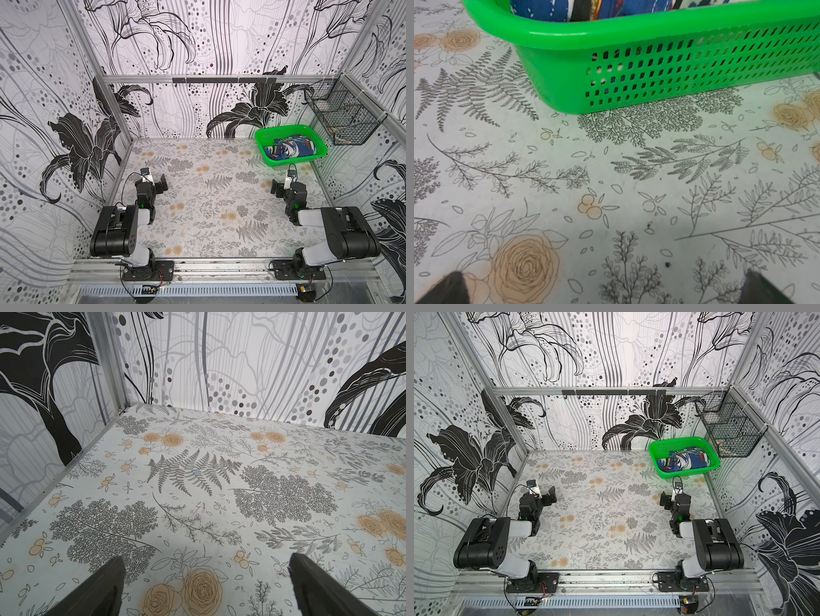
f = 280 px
Question: In the wrist view, how should the gripper be shifted to sit in line with the basket at (598, 36)?
[1] 0 cm left, then 6 cm down
[2] 0 cm left, then 6 cm up
Answer: 2

Question: Tell me how much farther the gripper must advance to line up with the basket at (598, 36).
[1] 18 cm
[2] 9 cm
[3] 36 cm
Answer: 2

